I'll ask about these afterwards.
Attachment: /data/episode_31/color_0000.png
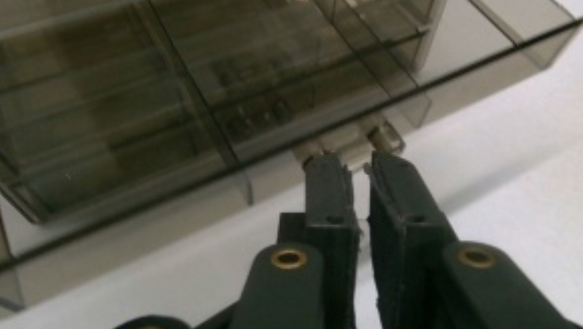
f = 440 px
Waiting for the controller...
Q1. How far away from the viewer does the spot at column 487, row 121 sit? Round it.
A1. About 26 cm.

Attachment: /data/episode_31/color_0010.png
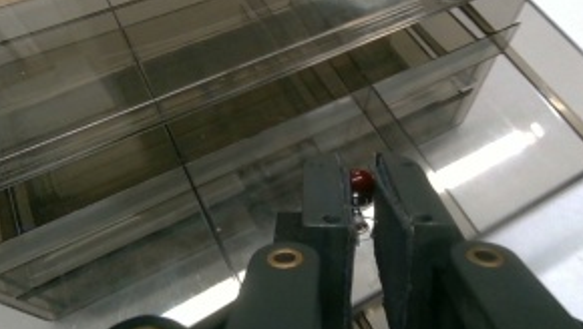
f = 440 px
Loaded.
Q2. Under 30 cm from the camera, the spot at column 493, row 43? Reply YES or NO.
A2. YES.

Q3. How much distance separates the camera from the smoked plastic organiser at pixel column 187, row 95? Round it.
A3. Estimated at 14 cm.

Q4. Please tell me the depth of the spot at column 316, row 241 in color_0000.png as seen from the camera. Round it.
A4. Close to 8 cm.

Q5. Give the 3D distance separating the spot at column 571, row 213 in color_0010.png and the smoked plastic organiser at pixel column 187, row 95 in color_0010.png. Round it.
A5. Around 21 cm.

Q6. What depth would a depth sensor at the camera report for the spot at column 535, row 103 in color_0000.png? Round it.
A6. Depth: 27 cm.

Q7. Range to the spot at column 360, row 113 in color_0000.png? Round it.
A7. The camera is 13 cm from the spot at column 360, row 113 in color_0000.png.

